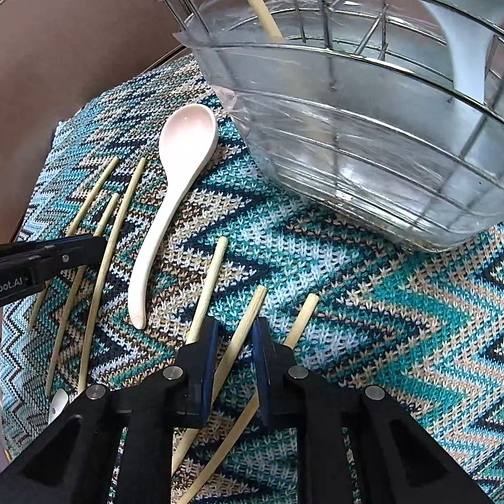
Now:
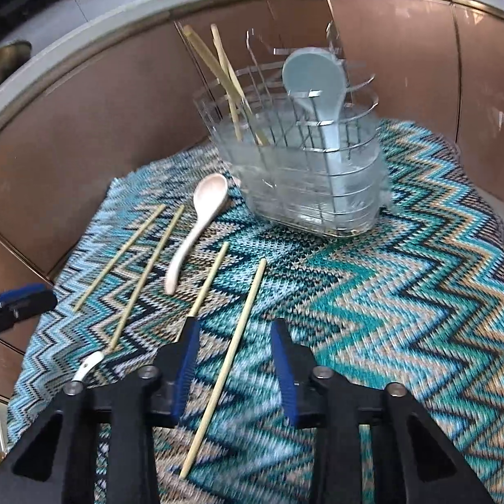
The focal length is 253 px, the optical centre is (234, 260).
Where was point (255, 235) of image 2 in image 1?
[275, 224]
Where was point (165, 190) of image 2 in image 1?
[118, 132]
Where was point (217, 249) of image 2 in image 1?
[207, 249]
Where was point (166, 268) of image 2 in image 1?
[127, 277]
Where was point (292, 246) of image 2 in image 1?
[346, 256]
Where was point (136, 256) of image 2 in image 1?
hidden
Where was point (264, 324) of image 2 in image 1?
hidden
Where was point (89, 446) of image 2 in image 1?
on the gripper
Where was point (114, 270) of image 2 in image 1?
hidden
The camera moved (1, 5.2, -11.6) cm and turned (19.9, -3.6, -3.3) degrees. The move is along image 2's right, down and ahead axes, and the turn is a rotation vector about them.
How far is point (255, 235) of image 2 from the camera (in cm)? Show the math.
In image 1: (275, 224)
Lens distortion: small
Without the rotation = (275, 224) rotated by (-19.9, 3.6, 3.3) degrees = (292, 316)
Disparity in y = 316 - 235 = 81 px
Pixels from centre = 316 - 260 = 56 px
Depth = (focal length · move down - pixels from centre · move ahead) / disparity = (253 · 5.2 - 56 · (-11.6)) / 81 = (1315.6 - (-649.6)) / 81 = 1965.2 / 81 = 24.3 cm
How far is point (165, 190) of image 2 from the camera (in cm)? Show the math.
In image 1: (118, 132)
Lens distortion: too large to triangulate
Estimated depth ≈ 36.6 cm
